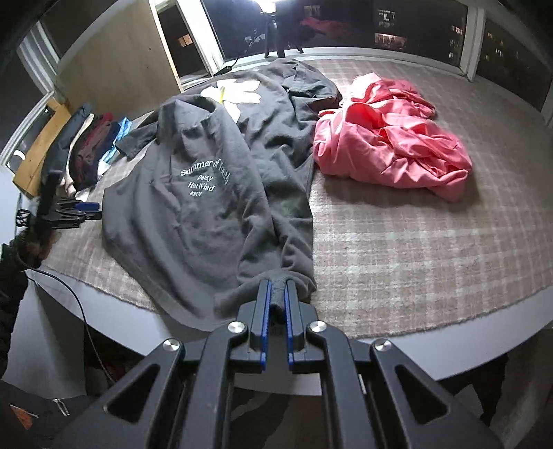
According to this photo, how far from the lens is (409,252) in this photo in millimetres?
217

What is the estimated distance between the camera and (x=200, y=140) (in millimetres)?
306

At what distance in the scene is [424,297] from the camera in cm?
19.2

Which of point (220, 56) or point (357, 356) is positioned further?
point (220, 56)

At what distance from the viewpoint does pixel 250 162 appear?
10.32 inches

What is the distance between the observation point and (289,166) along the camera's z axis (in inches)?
10.58

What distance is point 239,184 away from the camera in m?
0.25

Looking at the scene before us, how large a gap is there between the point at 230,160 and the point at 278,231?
0.384 ft

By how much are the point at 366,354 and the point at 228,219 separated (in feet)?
0.73

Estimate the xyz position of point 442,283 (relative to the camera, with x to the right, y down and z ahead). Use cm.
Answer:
(19.8, 6.3, 19.1)

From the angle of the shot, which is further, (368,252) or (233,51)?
(233,51)

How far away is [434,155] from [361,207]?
0.14 m

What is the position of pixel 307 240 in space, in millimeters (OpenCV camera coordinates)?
(34, 11, 239)

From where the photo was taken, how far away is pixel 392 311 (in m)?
0.20

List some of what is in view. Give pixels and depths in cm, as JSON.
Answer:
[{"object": "checked blanket", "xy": [414, 242], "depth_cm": 22.0}]

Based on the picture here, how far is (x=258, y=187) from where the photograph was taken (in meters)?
0.25

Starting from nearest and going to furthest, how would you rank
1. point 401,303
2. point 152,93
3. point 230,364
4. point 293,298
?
point 230,364 < point 293,298 < point 401,303 < point 152,93

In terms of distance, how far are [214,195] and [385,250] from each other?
0.23 meters
